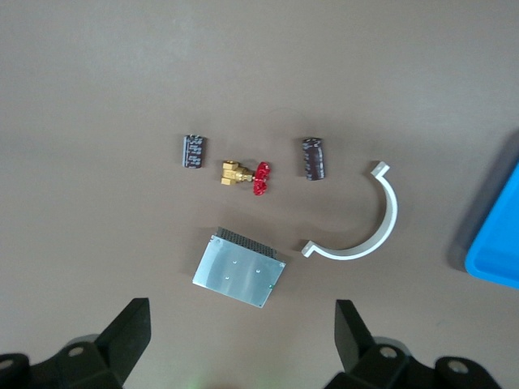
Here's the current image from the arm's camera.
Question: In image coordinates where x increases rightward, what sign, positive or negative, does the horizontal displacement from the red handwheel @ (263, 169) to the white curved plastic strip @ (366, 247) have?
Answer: positive

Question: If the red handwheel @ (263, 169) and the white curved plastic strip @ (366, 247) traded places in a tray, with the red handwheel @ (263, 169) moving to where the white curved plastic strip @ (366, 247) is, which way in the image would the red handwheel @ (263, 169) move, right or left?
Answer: right

